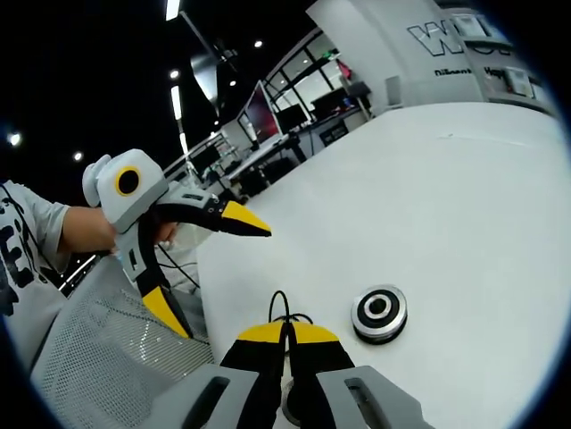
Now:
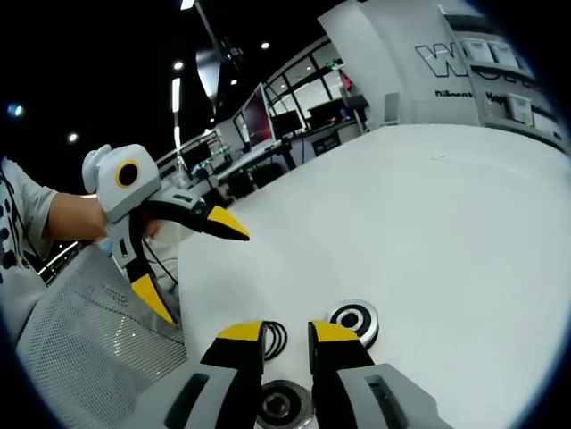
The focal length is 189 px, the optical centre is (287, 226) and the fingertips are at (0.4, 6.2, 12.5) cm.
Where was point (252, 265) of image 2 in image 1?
[274, 260]
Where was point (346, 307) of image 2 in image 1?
[374, 292]
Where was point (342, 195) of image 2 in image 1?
[355, 182]
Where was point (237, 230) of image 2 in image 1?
[256, 225]
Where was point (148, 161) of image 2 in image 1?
[150, 165]
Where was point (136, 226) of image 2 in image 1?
[146, 234]
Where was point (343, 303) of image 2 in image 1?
[371, 289]
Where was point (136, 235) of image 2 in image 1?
[146, 243]
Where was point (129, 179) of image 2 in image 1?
[131, 186]
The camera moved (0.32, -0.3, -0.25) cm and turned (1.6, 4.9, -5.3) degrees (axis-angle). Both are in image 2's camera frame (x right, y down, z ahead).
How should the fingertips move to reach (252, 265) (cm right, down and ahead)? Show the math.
In image 1: (274, 260)
Lens distortion: small
Corrected for the turn = (274, 260) rotated by (-1.6, -4.9, 5.3) degrees = (254, 264)
Disparity in x = 254 − 252 = 2 px, too small to triangulate
Depth by eye ≈ 26.5 cm
Right of the camera ≈ -5.1 cm
Down from the camera ≈ 5.6 cm
From the fingertips = (right, down, depth) − fingertips = (-5.1, 5.6, 26.5) − (0.4, 6.2, 12.5) = (-5.5, -0.6, 14.0) cm
Would the fingertips close on that exact spot? no
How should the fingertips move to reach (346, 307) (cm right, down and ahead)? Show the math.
In image 1: (374, 292)
Lens distortion: too large to triangulate
Depth by eye ≈ 13.1 cm
Right of the camera ≈ 4.5 cm
Down from the camera ≈ 6.2 cm
From the fingertips = (right, down, depth) − fingertips = (4.5, 6.2, 13.1) − (0.4, 6.2, 12.5) = (4.1, 0.0, 0.6) cm
Would the fingertips close on that exact spot? maybe
